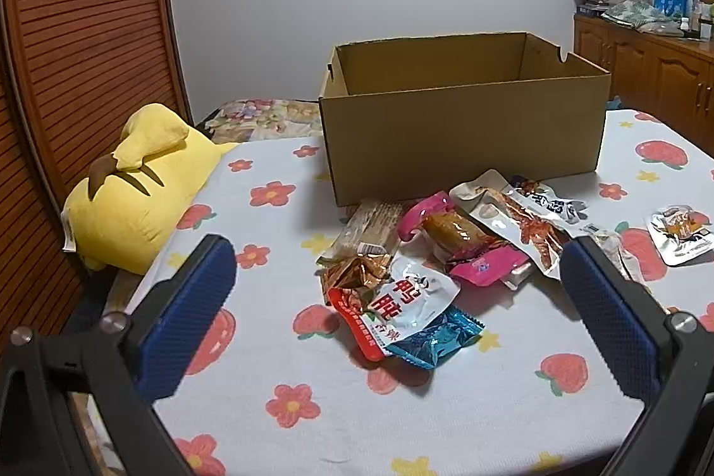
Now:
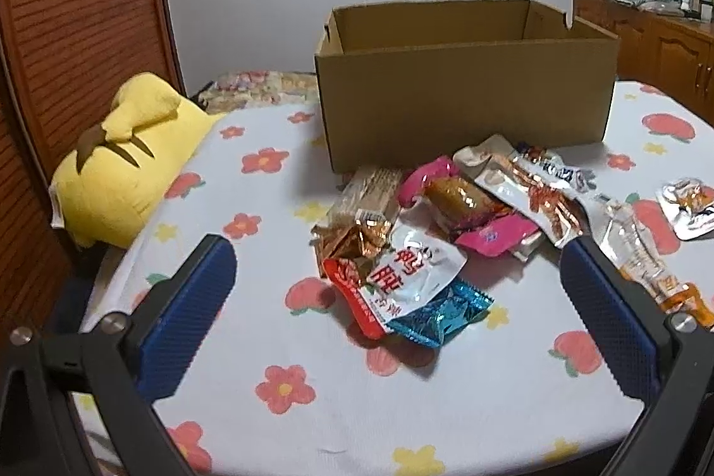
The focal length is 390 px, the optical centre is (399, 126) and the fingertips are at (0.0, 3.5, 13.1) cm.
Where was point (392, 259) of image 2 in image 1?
[391, 289]
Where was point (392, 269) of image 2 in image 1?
[391, 298]
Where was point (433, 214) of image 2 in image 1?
[430, 246]
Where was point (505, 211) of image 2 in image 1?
[498, 243]
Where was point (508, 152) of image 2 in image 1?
[502, 186]
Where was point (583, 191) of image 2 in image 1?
[573, 222]
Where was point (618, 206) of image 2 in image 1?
[606, 236]
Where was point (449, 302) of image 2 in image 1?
[443, 327]
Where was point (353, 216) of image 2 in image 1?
[355, 249]
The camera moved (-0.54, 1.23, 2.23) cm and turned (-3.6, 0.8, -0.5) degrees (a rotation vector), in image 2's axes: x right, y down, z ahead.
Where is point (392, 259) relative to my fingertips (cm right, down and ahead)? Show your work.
Same point in image 1: (391, 289)
Lens distortion: small
Corrected for the turn = (391, 289) rotated by (3.6, -0.8, 0.5) degrees = (385, 261)
Shift in x = 385 - 392 = -7 px, too small to triangulate
Depth ≈ 25.4 cm
Right of the camera ≈ -0.5 cm
Down from the camera ≈ 9.1 cm
From the fingertips = (right, down, depth) - fingertips = (-0.5, 9.1, 25.4) - (0.0, 3.5, 13.1) = (-0.5, 5.6, 12.3) cm
Between the fingers? no
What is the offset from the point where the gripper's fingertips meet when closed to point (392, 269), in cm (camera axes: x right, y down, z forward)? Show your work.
Same point in image 1: (391, 298)
Lens distortion: small
Corrected for the turn = (391, 298) rotated by (3.6, -0.8, 0.5) degrees = (384, 269)
Shift in x = 384 - 392 = -8 px, too small to triangulate
Depth ≈ 24.9 cm
Right of the camera ≈ -0.5 cm
Down from the camera ≈ 9.6 cm
From the fingertips = (right, down, depth) - fingertips = (-0.5, 9.6, 24.9) - (0.0, 3.5, 13.1) = (-0.5, 6.1, 11.8) cm
Between the fingers? no
